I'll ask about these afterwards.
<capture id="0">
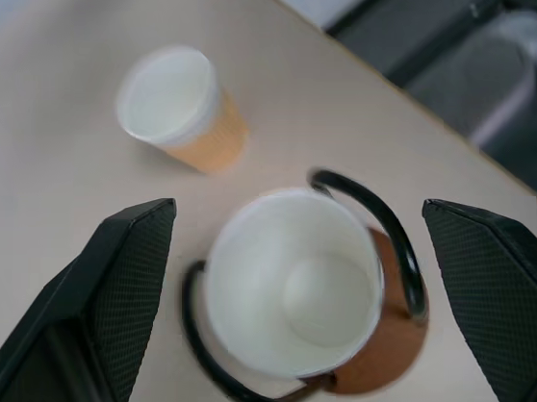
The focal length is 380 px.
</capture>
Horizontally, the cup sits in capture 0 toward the left.
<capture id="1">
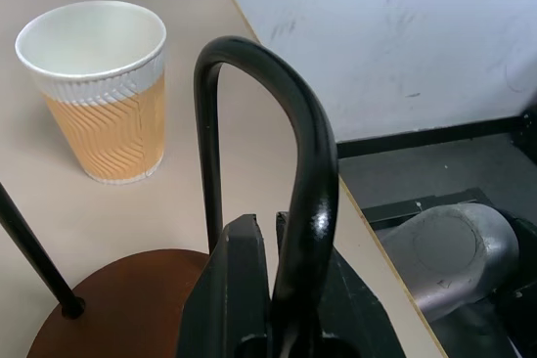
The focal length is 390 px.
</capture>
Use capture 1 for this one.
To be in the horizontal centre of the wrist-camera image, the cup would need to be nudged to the right.
